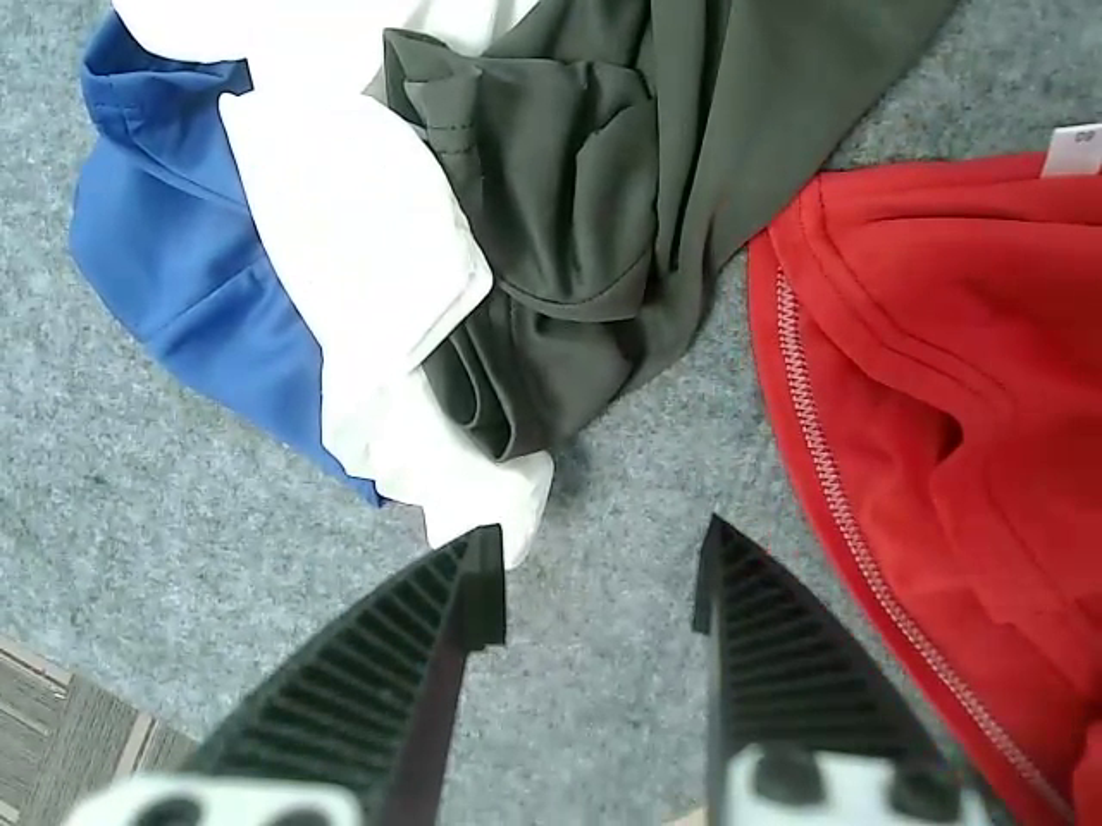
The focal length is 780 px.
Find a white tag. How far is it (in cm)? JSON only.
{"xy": [1077, 145], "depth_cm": 22.1}
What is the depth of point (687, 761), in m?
0.266
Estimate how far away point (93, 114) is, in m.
0.241
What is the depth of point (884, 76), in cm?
22.0
